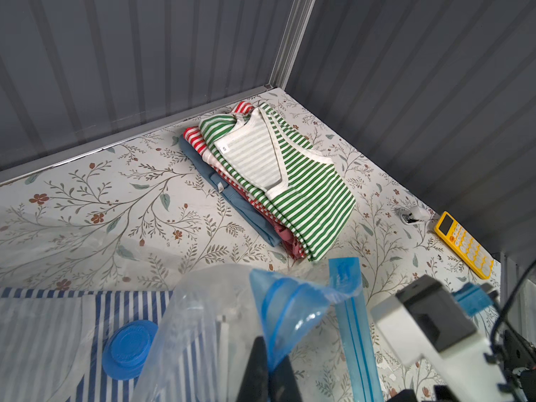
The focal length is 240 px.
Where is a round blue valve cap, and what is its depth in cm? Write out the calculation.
Location: (130, 349)
Edge pixels: (107, 340), (147, 356)
Size in pixels = sqrt((147 - 107)^2 + (356 - 340)^2) = 43 px
True size: about 4.5 cm
Distance = focal length * true size / size in pixels = 240 * 4.5 / 43 = 25.1 cm
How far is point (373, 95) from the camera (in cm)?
59.5
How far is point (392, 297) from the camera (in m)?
0.135
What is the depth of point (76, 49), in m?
0.320
